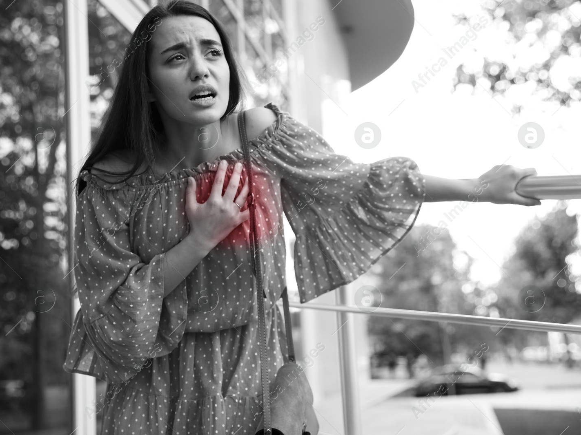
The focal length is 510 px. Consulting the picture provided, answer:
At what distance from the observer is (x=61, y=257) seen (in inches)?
89.0

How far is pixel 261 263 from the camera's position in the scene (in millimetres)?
820

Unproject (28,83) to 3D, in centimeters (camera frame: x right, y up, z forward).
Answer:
(-121, 62, 233)

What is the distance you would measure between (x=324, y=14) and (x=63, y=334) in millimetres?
3218

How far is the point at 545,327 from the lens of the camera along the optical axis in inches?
37.1

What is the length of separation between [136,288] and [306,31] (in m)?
3.33

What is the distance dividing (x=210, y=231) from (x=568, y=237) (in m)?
20.3

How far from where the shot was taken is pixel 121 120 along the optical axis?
0.92 m

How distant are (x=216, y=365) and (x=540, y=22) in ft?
22.7

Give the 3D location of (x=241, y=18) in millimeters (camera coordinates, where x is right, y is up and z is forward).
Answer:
(-374, 1504, 3825)

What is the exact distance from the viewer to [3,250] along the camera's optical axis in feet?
7.39

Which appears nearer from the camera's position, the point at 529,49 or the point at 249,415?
the point at 249,415

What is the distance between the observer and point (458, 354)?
25.0m

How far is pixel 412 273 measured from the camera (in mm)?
23341

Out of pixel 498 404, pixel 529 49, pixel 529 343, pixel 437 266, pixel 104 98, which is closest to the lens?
pixel 104 98

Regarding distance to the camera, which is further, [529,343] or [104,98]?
[529,343]

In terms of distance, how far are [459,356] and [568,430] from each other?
10061 mm

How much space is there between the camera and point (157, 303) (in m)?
0.78

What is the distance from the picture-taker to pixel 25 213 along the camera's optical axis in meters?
2.30

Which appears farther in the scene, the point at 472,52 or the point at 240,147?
the point at 472,52

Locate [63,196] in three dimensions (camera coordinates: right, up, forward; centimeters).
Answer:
(-98, 9, 217)

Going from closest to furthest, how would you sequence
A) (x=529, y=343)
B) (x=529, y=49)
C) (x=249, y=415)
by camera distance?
(x=249, y=415) < (x=529, y=49) < (x=529, y=343)

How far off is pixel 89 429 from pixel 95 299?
100cm
